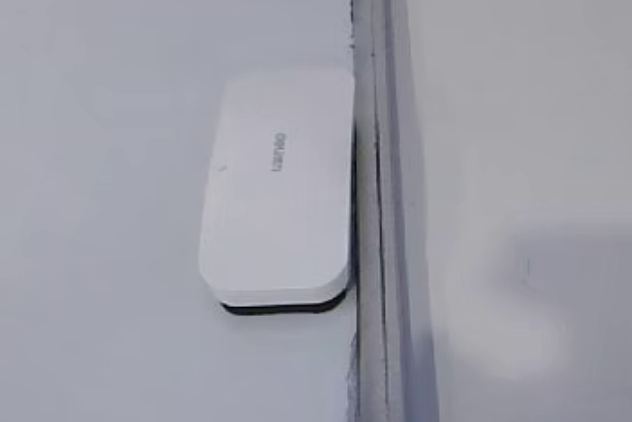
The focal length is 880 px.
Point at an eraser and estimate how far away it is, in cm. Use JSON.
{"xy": [281, 211], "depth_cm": 36.7}
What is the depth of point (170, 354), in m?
0.35
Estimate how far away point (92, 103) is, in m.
0.45
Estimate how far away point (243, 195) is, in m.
0.38
